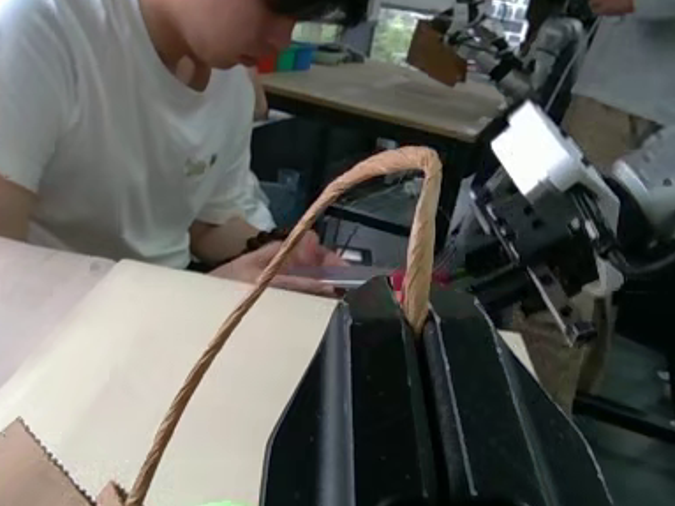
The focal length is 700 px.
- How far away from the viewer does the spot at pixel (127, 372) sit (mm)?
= 490
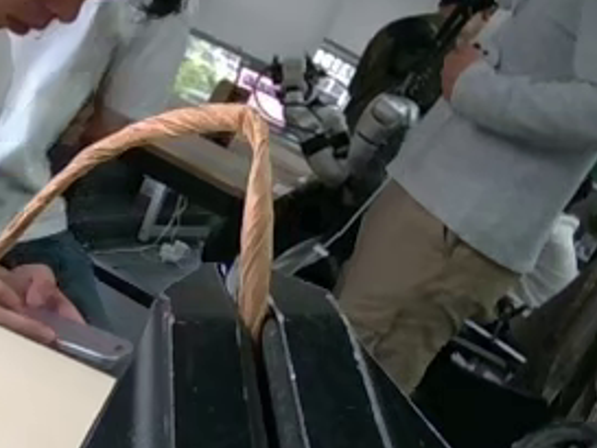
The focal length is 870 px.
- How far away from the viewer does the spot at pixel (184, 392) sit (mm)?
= 68
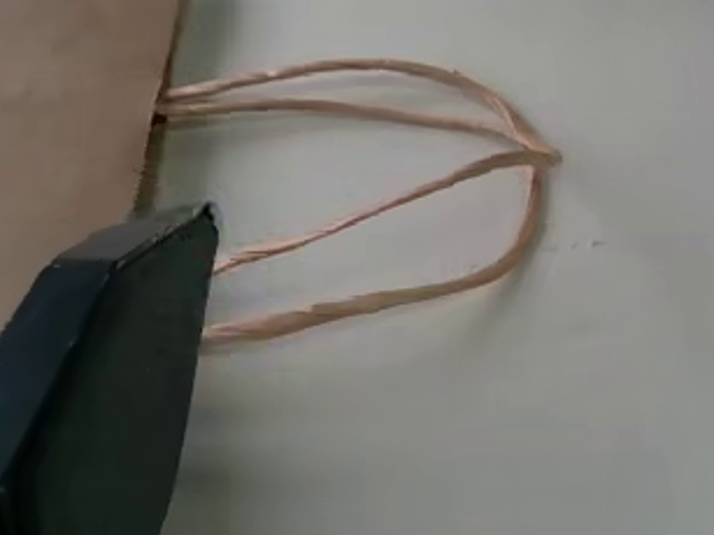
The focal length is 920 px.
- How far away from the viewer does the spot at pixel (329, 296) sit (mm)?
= 184
